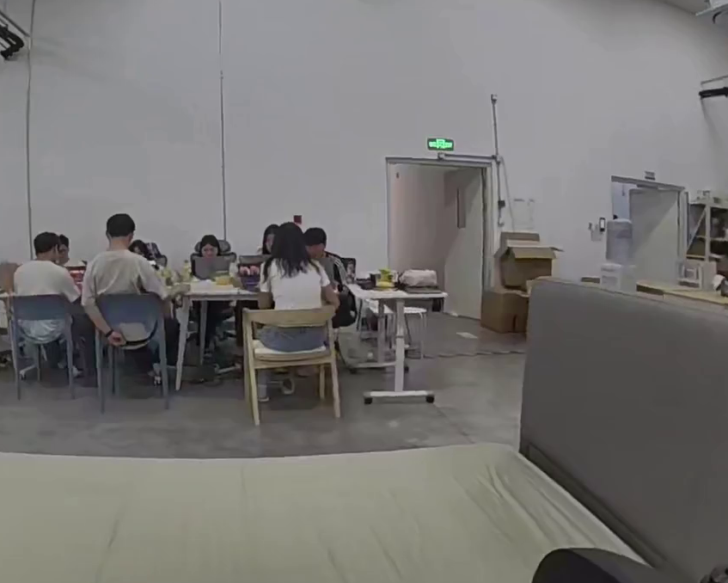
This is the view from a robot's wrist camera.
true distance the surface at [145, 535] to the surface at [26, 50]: 22ft
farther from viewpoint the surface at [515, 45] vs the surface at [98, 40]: the surface at [515, 45]
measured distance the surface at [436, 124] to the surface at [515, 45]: 6ft
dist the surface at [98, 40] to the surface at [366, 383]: 17ft
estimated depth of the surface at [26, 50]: 16ft
